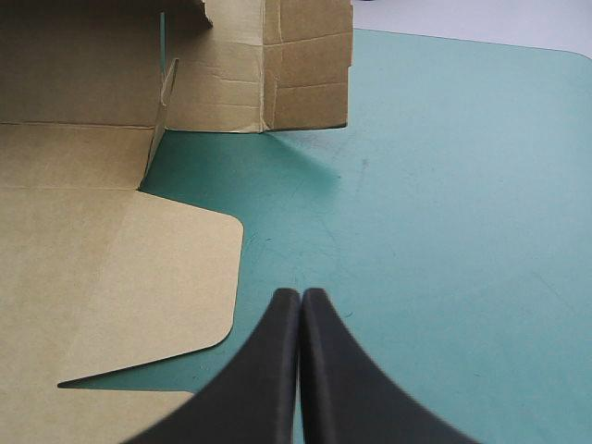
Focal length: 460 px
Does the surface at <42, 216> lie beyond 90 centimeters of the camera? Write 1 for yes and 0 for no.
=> 0
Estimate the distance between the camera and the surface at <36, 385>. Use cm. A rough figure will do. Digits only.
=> 27
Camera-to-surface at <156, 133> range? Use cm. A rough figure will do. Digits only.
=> 44
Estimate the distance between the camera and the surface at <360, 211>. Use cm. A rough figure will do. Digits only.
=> 40
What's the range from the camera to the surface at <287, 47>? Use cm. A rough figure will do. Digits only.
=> 46
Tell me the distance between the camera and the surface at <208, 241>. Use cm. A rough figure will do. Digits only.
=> 36
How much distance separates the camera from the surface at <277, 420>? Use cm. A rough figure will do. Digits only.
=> 6
